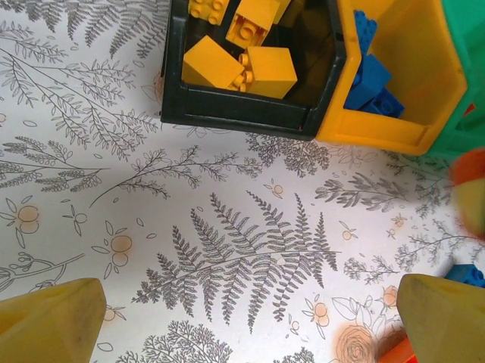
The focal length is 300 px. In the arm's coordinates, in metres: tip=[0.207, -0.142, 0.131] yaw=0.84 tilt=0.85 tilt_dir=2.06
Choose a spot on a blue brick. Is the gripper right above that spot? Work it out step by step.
Blue brick: pixel (467, 274)
Spot straight below the gripper: (184, 287)
Error right in the picture ≈ 0.251 m
Error up in the picture ≈ 0.008 m
Picture right, in the arm's axes = (cos(yaw), sin(yaw)) = (cos(0.84), sin(0.84)) = (0.667, 0.745)
Picture up, in the arm's axes = (-sin(yaw), cos(yaw)) = (-0.745, 0.667)
Move = error right * picture right + error up * picture up = 0.251 * (0.667, 0.745) + 0.008 * (-0.745, 0.667) = (0.161, 0.192) m
Goal = tip + move = (0.207, -0.142) + (0.161, 0.192) = (0.368, 0.050) m
Length of the move = sqrt(0.161^2 + 0.192^2) = 0.251 m
Lined up (within 0.02 m)? 0.251 >= 0.02, so no
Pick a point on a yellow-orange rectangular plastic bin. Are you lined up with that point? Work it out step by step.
Yellow-orange rectangular plastic bin: pixel (411, 43)
Spot straight below the gripper: (184, 287)
Error right in the picture ≈ 0.199 m
Error up in the picture ≈ 0.224 m
Picture right, in the arm's axes = (cos(yaw), sin(yaw)) = (cos(0.84), sin(0.84)) = (0.667, 0.745)
Picture up, in the arm's axes = (-sin(yaw), cos(yaw)) = (-0.745, 0.667)
Move = error right * picture right + error up * picture up = 0.199 * (0.667, 0.745) + 0.224 * (-0.745, 0.667) = (-0.034, 0.298) m
Goal = tip + move = (0.207, -0.142) + (-0.034, 0.298) = (0.173, 0.156) m
Length of the move = sqrt((-0.034)^2 + 0.298^2) = 0.300 m
Lined up (within 0.02 m)? 0.300 >= 0.02, so no
